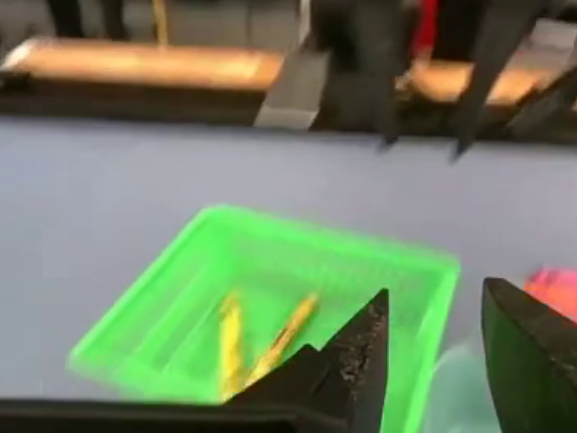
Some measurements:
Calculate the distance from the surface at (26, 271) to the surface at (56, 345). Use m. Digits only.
0.071

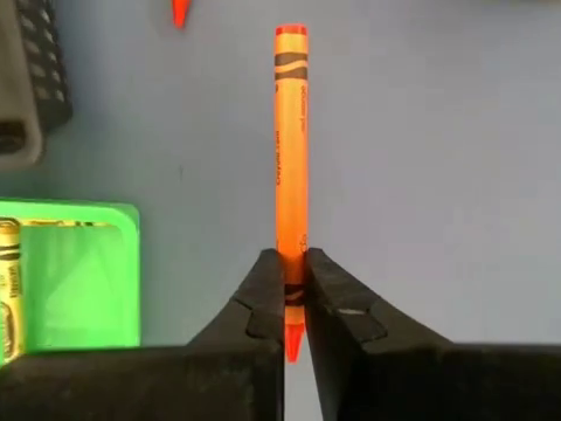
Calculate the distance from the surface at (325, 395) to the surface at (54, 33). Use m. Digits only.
0.152

